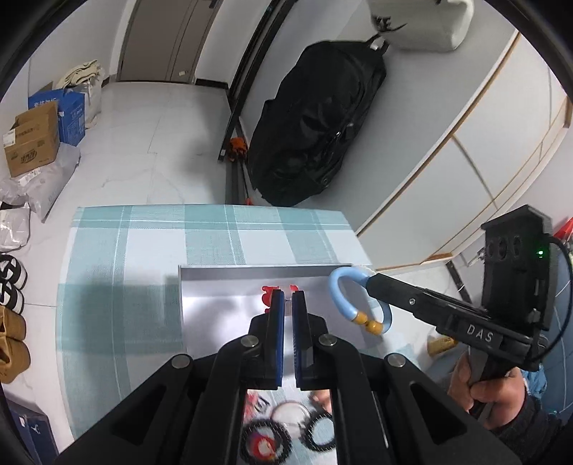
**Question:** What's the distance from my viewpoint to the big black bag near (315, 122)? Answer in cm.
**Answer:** roughly 38.9 centimetres

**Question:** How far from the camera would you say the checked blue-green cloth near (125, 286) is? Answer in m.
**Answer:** roughly 0.180 metres

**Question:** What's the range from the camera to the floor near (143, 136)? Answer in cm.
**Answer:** roughly 93.9 centimetres

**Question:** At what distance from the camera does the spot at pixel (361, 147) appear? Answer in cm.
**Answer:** roughly 46.1 centimetres

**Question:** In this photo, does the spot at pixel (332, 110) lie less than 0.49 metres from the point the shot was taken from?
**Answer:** yes

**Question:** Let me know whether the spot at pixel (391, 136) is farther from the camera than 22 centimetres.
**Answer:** yes

